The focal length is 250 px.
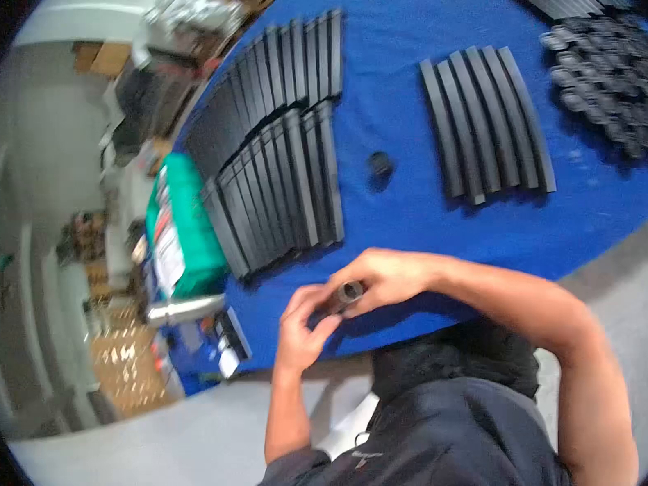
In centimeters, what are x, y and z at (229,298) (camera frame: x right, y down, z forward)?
(-26.5, 15.4, 65.4)

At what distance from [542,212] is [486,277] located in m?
0.113

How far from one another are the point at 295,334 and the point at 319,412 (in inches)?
23.73

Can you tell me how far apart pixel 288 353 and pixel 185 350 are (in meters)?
1.092

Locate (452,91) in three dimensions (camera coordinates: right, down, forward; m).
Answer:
(0.177, -0.216, 0.272)

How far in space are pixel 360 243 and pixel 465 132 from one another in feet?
0.775

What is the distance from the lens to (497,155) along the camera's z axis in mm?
248

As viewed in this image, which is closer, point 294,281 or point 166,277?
point 294,281

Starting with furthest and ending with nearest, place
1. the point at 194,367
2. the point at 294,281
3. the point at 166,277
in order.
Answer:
1. the point at 194,367
2. the point at 166,277
3. the point at 294,281

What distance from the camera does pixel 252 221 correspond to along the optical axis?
0.504 metres

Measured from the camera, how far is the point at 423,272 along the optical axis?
0.270m

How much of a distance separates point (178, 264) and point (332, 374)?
91.2cm

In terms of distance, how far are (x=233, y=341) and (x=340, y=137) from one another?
61.5 cm

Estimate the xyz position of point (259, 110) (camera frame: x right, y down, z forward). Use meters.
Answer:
(-0.135, -0.269, 0.448)

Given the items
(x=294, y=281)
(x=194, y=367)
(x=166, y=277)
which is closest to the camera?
(x=294, y=281)

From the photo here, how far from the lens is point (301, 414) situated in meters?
0.351

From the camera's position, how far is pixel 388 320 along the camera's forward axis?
0.396 metres

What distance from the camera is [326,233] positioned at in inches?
16.70

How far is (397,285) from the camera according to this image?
27.4 cm

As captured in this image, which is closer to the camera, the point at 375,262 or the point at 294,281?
the point at 375,262

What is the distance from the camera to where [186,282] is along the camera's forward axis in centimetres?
60.3

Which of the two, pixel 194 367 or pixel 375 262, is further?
pixel 194 367

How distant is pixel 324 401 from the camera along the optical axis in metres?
0.809
